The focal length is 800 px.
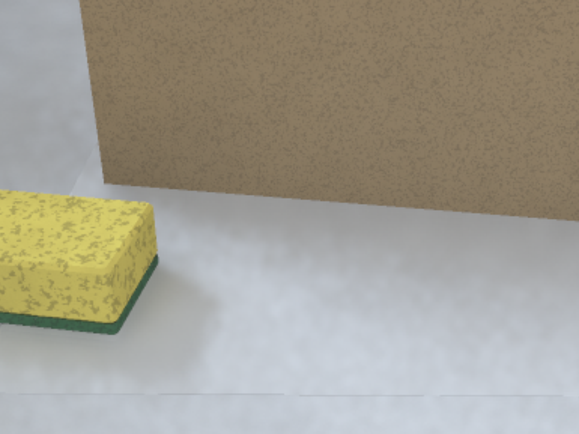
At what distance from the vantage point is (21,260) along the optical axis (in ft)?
1.19

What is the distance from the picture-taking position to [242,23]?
1.448 feet

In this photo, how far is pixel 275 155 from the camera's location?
0.48 meters

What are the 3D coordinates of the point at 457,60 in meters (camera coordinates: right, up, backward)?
(0.090, 0.084, -0.432)

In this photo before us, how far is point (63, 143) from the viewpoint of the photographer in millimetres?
558

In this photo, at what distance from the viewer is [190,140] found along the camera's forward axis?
481mm

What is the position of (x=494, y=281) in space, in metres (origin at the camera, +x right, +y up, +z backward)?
(0.106, -0.034, -0.412)

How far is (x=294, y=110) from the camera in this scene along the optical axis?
461 millimetres

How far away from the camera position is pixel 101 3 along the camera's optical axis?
0.45 meters

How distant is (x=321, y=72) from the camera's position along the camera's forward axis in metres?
0.45

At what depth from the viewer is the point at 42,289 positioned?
365 mm

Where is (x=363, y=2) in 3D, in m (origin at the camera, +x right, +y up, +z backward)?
(0.039, 0.112, -0.425)
